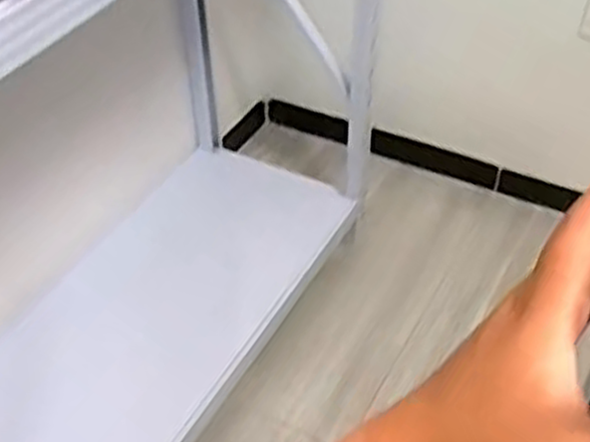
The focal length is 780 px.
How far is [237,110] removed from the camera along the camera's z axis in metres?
1.89

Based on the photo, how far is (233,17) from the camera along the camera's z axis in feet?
5.58

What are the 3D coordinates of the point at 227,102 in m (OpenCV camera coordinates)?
(-0.163, -0.284, 1.860)

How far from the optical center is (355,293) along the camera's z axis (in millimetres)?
1722

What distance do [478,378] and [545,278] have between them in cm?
4.7

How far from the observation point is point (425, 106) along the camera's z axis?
1630 millimetres

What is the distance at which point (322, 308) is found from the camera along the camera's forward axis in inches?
68.17

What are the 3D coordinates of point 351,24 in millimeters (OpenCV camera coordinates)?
(99, -352, 1406)

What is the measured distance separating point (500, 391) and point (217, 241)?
1.46 metres

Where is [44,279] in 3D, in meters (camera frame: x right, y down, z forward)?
(-0.469, 0.109, 1.435)

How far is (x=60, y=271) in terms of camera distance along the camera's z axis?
1.47m

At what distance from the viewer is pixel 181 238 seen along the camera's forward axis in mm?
1689

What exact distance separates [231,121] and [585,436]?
5.523ft

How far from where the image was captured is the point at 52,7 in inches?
27.21

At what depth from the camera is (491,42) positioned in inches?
61.45

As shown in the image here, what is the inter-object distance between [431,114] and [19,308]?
90.2 cm

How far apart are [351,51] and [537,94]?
417 millimetres
